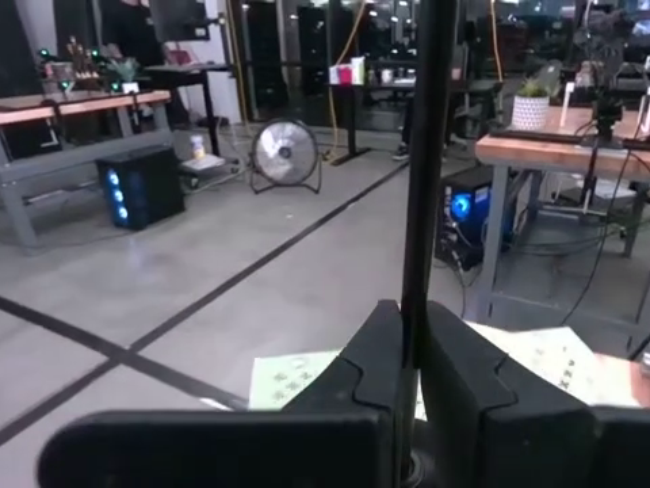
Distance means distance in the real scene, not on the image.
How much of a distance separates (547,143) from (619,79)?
1.044 ft

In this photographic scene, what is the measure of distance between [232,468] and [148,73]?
393.1cm

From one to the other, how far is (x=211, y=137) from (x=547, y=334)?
4.208 m

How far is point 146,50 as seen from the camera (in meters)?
3.672

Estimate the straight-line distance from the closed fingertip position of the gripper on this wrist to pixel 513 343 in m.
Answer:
0.222

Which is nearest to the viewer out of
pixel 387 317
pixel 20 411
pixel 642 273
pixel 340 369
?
pixel 340 369

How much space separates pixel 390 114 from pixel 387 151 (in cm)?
38.3

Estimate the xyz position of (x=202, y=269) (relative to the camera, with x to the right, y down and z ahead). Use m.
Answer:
(-0.672, 0.140, 2.518)

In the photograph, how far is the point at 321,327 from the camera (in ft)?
6.441

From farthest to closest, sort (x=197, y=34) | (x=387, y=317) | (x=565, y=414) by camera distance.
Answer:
(x=197, y=34) → (x=387, y=317) → (x=565, y=414)

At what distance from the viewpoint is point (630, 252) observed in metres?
2.225

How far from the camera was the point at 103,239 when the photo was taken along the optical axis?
2.950 metres

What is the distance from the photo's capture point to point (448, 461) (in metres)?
0.074

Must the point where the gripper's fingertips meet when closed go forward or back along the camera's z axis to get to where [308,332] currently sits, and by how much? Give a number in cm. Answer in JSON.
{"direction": "forward", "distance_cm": 183.1}

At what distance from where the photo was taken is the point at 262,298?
220.5 cm

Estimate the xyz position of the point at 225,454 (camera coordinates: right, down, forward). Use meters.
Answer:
(-0.008, 0.017, 0.037)

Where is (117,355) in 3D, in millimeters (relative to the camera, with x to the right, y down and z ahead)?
(-849, 461, 1889)

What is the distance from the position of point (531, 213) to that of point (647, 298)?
3.342 feet

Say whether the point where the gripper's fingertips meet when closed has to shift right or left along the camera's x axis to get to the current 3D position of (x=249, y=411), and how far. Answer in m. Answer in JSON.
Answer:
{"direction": "left", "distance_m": 0.028}

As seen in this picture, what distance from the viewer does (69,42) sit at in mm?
3031

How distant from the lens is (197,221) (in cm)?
314.1

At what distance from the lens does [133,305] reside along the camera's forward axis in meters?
2.226

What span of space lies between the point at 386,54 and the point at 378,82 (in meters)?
0.376

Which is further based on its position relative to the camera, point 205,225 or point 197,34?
point 197,34

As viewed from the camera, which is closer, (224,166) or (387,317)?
(387,317)

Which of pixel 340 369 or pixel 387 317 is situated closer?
pixel 340 369

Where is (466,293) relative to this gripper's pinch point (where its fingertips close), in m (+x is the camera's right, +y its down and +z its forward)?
(0.690, 0.228, 2.032)
